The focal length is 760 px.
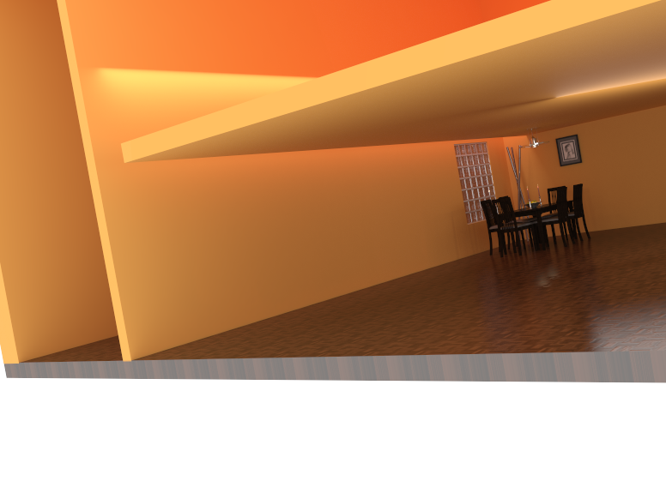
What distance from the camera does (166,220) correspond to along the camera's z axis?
23.8 feet

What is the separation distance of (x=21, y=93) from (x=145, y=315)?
3265 millimetres

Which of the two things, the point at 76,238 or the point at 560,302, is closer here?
the point at 560,302

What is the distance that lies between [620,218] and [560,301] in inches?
257

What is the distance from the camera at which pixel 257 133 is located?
6.03 meters

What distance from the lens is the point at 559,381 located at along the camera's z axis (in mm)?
4270

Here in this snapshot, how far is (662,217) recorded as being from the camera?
11.5 m

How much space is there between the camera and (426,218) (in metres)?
10.8

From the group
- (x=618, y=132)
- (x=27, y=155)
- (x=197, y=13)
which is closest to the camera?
(x=197, y=13)

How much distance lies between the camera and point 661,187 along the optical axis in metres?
11.4

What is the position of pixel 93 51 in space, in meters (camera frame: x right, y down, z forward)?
(-2.16, -1.79, 6.83)

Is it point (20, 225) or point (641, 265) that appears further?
point (20, 225)

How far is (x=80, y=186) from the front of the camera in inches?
349

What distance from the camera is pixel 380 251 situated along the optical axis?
9.86 m

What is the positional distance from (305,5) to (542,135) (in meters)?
5.06

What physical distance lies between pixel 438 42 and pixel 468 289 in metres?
3.68

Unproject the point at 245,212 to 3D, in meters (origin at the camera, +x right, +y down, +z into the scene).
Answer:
(-0.93, -0.40, 8.08)

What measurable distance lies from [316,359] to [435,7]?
309 inches

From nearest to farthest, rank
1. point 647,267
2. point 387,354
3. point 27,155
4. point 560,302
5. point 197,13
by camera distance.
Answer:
point 387,354 < point 560,302 < point 647,267 < point 197,13 < point 27,155

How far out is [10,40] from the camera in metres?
8.38

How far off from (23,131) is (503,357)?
245 inches

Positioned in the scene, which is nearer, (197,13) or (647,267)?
(647,267)

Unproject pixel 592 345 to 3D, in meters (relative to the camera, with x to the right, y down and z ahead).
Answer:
(1.45, 0.54, 4.28)
